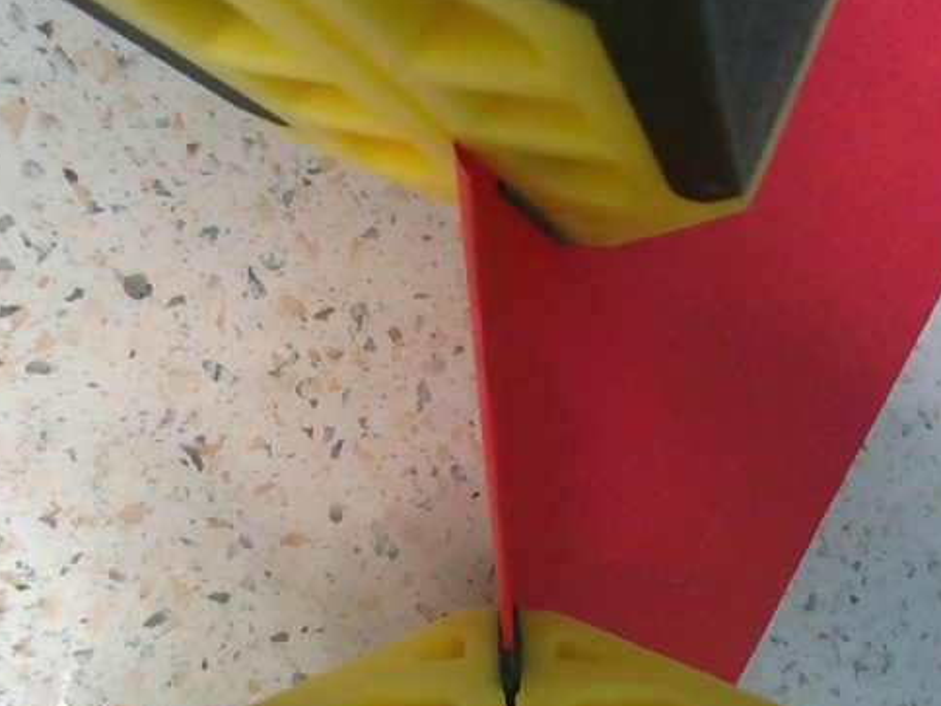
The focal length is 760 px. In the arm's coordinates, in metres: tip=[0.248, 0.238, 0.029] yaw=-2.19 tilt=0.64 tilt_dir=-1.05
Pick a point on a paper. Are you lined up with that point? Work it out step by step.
Paper: at (691, 419)
Going straight down, the gripper lands at: (471, 619)
Error right in the image ≈ 0.034 m
Error up in the image ≈ 0.029 m
Image right, in the arm's axes = (cos(yaw), sin(yaw)) = (cos(-2.19), sin(-2.19)) = (-0.580, -0.814)
Image up, in the arm's axes = (-sin(yaw), cos(yaw)) = (0.814, -0.580)
Move = error right × image right + error up × image up = 0.034 × (-0.580, -0.814) + 0.029 × (0.814, -0.580) = (0.004, -0.044) m
Goal = tip + move = (0.248, 0.238) + (0.004, -0.044) = (0.252, 0.194) m
Length of the move = √(0.004² + (-0.044)²) = 0.044 m
Lined up (within 0.02 m)? 0.044 ≥ 0.02, so no
